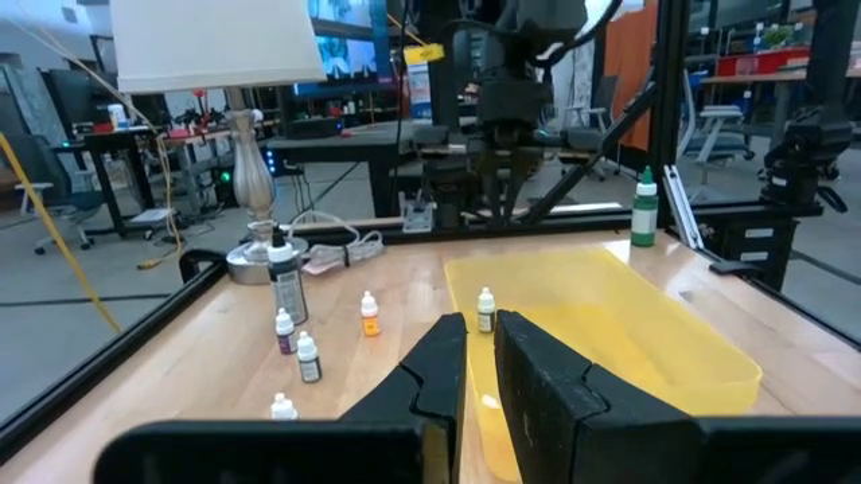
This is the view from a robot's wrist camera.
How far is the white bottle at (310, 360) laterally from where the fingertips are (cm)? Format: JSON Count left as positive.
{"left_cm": 12.6}
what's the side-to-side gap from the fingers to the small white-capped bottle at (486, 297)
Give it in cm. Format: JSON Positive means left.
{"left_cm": -4.4}
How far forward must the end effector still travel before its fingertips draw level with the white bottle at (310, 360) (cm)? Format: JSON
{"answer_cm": 24.5}
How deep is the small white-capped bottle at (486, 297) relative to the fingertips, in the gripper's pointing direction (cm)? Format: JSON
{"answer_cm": 32.5}
